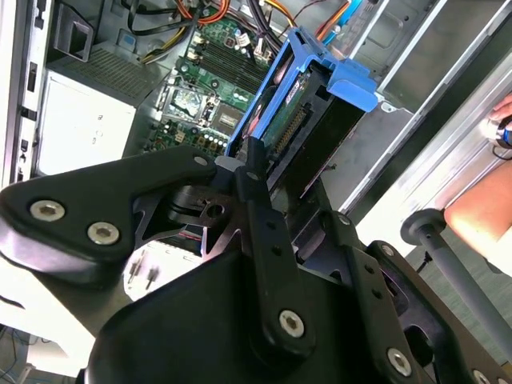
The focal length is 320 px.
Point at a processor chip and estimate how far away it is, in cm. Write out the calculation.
Location: (226, 119)
Opposite edges: (220, 132), (232, 107)
Size in pixels = sqrt((232 - 220)^2 + (132 - 107)^2) = 28 px
Real size ≈ 4.0 cm
Depth = focal length * real size / size in pixels = 320 * 4.0 / 28 = 45.7 cm
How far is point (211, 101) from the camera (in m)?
0.432
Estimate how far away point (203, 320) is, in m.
0.064
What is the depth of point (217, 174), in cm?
11.5
